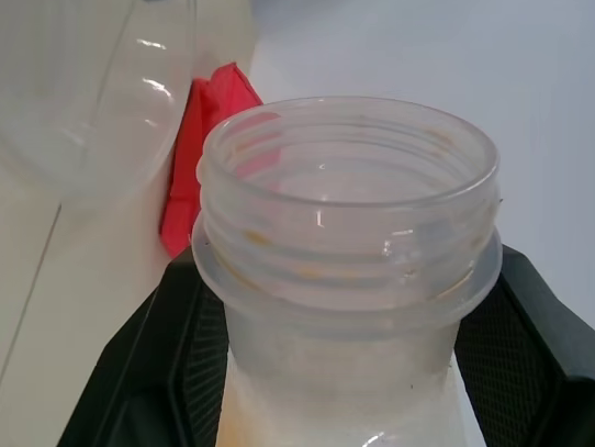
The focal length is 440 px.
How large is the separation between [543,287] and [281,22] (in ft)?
2.859

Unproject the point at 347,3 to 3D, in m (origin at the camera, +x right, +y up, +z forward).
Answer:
(0.098, 0.431, 0.826)

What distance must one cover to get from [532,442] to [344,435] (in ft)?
0.122

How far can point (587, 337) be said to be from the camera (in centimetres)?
6.2

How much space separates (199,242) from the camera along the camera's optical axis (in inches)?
2.87

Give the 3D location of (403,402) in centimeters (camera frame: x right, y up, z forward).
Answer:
(2.0, -3.5, 8.4)

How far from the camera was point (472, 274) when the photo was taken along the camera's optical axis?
7.1 cm

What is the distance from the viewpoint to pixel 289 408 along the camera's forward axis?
85mm

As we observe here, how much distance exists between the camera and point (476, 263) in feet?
0.235

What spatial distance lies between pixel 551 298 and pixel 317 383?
4.1cm

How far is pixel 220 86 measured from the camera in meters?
0.477

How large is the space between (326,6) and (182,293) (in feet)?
2.904

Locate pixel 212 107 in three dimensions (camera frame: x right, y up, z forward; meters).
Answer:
(-0.093, 0.127, 0.467)

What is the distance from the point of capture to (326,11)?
83.0 centimetres

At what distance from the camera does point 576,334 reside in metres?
0.062

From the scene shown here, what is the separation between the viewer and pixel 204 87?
0.475 m
